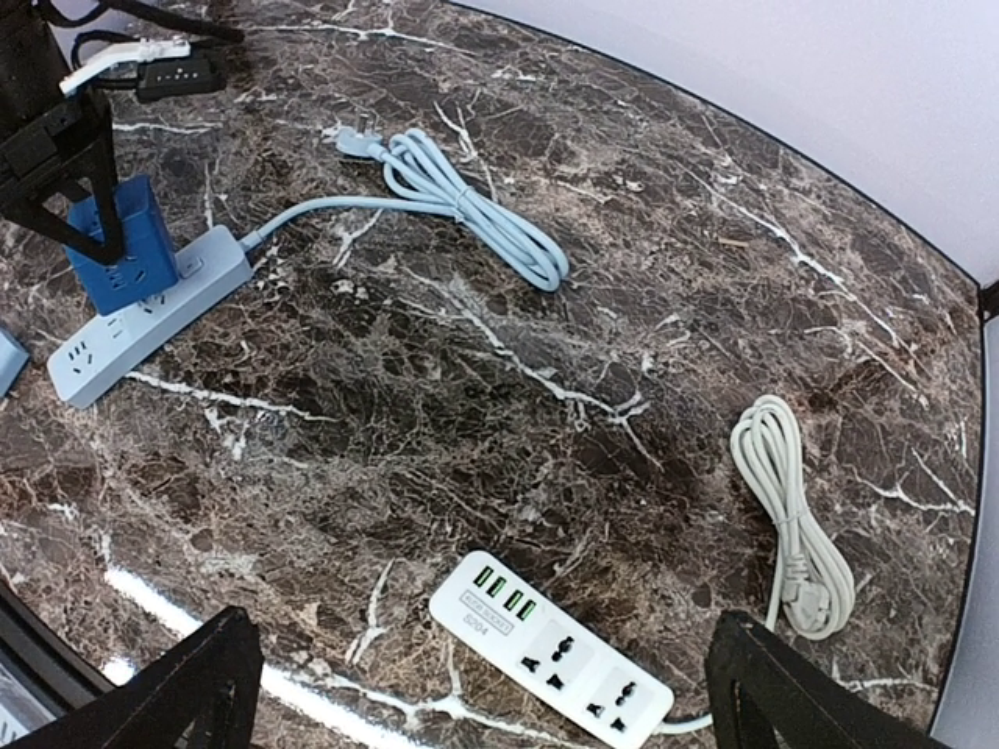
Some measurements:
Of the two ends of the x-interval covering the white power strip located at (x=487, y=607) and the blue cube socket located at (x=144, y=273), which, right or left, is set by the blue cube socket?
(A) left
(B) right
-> A
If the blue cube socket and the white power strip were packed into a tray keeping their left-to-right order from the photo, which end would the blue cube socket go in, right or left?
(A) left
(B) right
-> A
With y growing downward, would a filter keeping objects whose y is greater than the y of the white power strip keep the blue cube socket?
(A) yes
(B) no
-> B
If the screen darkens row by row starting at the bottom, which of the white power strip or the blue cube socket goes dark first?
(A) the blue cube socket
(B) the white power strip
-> B
